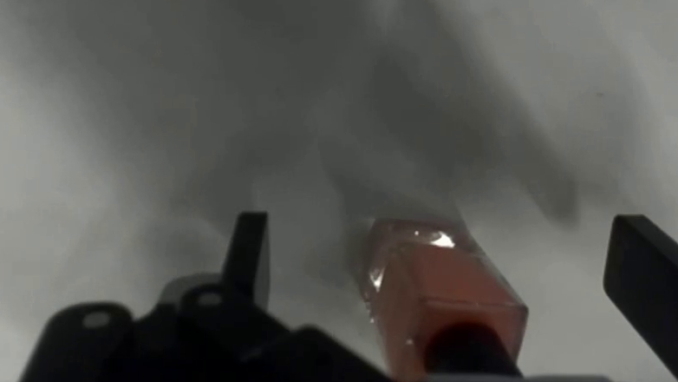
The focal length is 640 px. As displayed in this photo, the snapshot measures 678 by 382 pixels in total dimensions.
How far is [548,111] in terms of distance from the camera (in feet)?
0.568

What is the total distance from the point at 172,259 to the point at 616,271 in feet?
0.375

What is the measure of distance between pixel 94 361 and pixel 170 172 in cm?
7.5

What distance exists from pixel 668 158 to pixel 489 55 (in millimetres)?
62

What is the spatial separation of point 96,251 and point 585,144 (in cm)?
13.7

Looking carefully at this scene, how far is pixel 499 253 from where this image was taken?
0.187 meters

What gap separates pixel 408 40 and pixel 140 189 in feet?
0.262

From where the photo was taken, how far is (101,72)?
0.154 metres

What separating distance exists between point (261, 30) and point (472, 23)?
5.4cm

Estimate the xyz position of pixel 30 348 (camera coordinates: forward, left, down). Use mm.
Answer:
(179, 86, 44)

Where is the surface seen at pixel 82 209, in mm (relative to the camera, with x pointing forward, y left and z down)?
(166, 68, 5)

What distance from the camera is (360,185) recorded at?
17.4 centimetres

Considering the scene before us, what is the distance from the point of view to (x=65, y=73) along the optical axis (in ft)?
0.503

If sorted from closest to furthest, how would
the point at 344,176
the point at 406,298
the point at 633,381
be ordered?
the point at 406,298 < the point at 344,176 < the point at 633,381

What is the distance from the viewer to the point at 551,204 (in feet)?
0.602

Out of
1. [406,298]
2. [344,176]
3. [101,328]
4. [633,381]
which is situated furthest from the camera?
[633,381]

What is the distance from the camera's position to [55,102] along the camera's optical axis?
0.156 metres

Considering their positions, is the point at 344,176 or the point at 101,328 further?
the point at 344,176

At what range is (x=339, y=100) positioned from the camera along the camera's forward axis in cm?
16.4

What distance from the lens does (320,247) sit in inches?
7.05

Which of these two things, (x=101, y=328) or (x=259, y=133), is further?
(x=259, y=133)

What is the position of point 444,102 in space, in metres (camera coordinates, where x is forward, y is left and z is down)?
(0.168, -0.028, -0.024)
